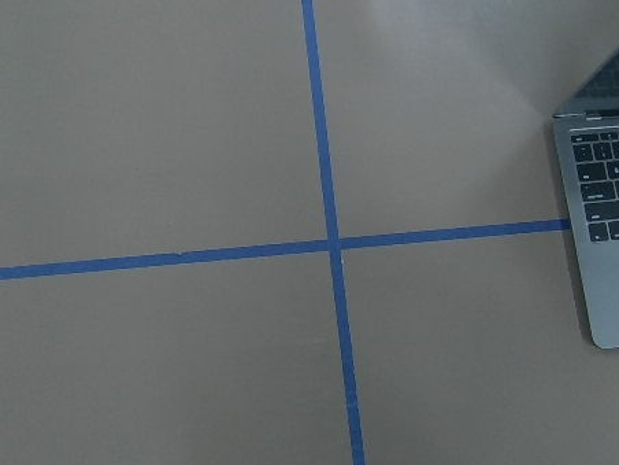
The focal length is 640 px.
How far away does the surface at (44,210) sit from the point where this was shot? 54.0cm.
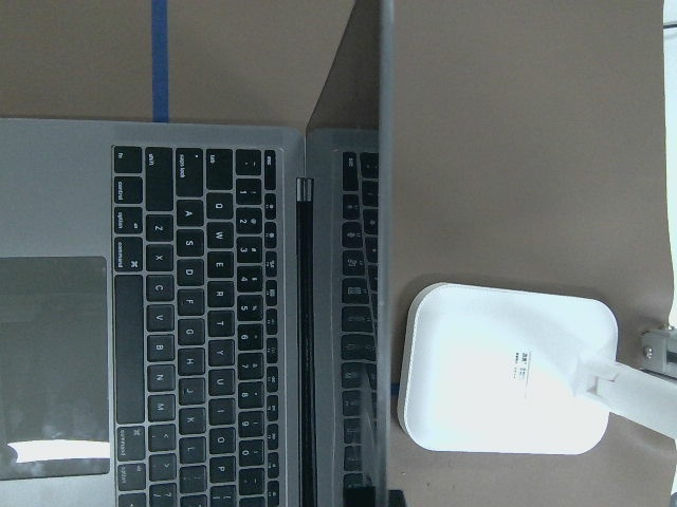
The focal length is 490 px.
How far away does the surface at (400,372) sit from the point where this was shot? 35.8cm.
